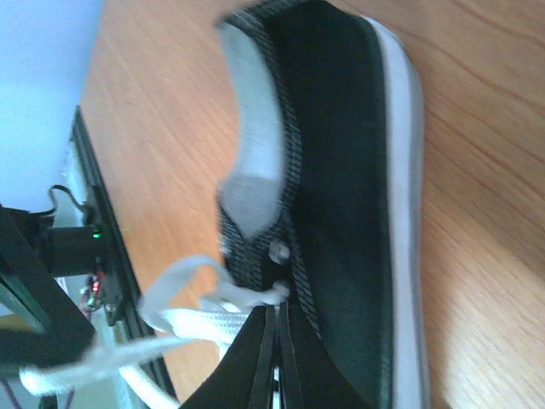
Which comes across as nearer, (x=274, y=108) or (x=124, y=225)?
(x=274, y=108)

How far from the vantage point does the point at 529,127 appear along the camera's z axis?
109 millimetres

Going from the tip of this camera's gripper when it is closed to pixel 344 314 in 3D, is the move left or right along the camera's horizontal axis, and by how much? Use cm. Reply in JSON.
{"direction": "right", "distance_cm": 2.6}

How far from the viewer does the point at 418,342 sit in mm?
127

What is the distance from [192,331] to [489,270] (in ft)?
0.351

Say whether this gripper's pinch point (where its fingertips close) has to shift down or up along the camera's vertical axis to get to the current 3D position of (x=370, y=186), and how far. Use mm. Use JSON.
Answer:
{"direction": "up", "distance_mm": 40}

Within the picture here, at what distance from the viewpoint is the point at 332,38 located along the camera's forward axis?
0.124 m

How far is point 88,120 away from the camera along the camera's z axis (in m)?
0.527

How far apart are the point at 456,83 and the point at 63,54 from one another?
613mm

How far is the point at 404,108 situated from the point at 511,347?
0.091 metres

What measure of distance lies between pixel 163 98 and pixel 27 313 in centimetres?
24.6

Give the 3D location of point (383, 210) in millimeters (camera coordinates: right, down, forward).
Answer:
(40, 2, 120)

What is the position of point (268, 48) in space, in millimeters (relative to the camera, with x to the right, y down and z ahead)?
(-2, -55, 118)

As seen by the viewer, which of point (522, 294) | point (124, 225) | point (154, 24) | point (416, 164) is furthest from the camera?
point (124, 225)

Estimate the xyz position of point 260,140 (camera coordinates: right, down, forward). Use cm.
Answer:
(-0.6, -2.7, 14.3)

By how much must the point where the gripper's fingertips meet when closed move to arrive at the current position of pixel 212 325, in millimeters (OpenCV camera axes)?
(-21, 7, 17)

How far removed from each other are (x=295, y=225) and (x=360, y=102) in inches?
2.20

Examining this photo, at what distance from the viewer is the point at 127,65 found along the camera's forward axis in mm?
396

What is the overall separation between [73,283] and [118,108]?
0.312 m

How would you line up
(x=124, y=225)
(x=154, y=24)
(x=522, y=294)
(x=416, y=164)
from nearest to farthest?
(x=522, y=294), (x=416, y=164), (x=154, y=24), (x=124, y=225)

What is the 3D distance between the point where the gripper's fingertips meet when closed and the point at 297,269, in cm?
4.8

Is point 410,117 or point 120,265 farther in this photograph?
point 120,265

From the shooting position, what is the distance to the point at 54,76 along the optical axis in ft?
1.812

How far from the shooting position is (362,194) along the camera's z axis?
123mm

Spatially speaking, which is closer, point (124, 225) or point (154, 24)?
point (154, 24)

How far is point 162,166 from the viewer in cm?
31.6

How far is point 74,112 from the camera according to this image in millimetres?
606
